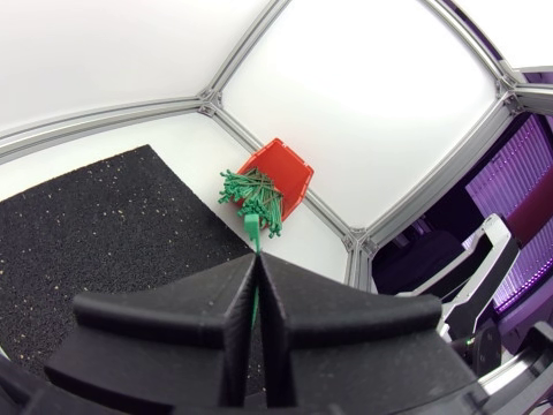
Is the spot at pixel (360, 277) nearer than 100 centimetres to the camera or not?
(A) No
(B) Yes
B
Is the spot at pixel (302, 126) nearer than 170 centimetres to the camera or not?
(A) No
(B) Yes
B
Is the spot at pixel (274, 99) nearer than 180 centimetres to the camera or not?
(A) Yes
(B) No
A
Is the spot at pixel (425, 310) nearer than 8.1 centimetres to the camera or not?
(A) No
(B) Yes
B
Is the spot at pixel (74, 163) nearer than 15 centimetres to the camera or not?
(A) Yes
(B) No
B
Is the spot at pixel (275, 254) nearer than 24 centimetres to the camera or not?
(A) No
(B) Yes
A
